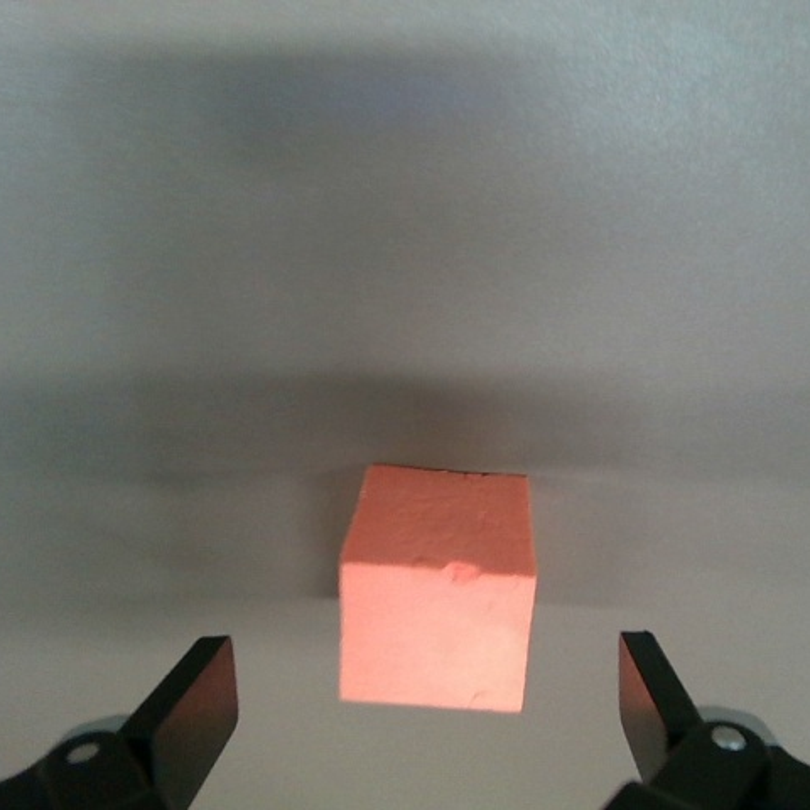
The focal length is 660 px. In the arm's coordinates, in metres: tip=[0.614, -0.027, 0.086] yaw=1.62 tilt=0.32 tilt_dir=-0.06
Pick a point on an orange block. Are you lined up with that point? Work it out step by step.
Orange block: pixel (439, 549)
Spot straight below the gripper: (448, 469)
Error right in the picture ≈ 0.000 m
Error up in the picture ≈ -0.006 m
Picture right, in the arm's axes = (cos(yaw), sin(yaw)) = (cos(1.62), sin(1.62)) = (-0.049, 0.999)
Picture up, in the arm's axes = (-sin(yaw), cos(yaw)) = (-0.999, -0.049)
Move = error right × picture right + error up × picture up = 0.000 × (-0.049, 0.999) + (-0.006) × (-0.999, -0.049) = (0.006, 0.000) m
Goal = tip + move = (0.614, -0.027) + (0.006, 0.000) = (0.620, -0.027) m
Distance to move = √(0.006² + 0.000²) = 0.006 m
Lined up (within 0.02 m)? 0.006 < 0.02, so yes
